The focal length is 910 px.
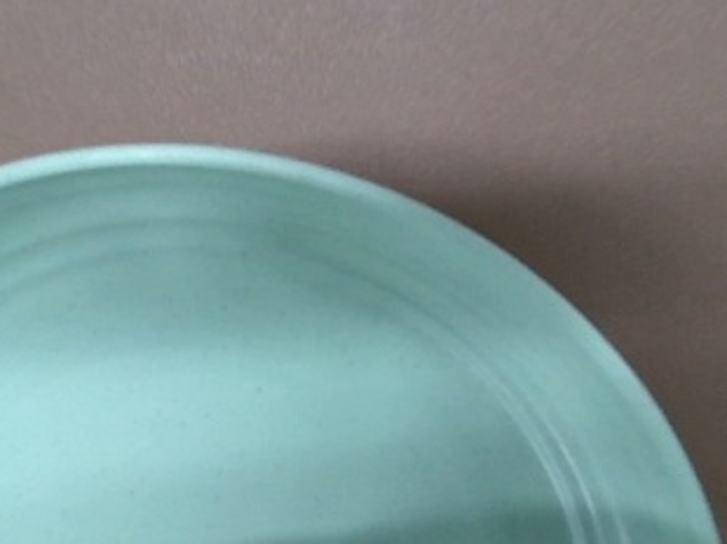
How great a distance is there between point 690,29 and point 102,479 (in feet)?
0.451

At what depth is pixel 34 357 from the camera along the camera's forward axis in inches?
6.66

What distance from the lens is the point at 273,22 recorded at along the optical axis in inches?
6.50

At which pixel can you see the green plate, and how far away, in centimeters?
(3,357), 16.9 centimeters

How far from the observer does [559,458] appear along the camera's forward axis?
0.167m

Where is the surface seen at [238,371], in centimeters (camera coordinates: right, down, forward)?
(-2.4, 1.9, 17.0)

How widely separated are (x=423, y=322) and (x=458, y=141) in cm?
3.4

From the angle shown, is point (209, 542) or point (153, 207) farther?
point (209, 542)

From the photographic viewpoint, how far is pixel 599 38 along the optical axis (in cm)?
16.7

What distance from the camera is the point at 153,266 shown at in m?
0.164

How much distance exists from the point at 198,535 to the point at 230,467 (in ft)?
0.053

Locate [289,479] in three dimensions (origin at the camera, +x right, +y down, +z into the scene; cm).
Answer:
(-1.5, 4.0, 17.5)

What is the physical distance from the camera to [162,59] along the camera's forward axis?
0.166 metres

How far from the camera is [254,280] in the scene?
0.165 metres

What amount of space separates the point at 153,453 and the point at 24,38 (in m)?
0.082

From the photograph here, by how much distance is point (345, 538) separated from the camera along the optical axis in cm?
17.7

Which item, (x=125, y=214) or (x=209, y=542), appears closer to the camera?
(x=125, y=214)
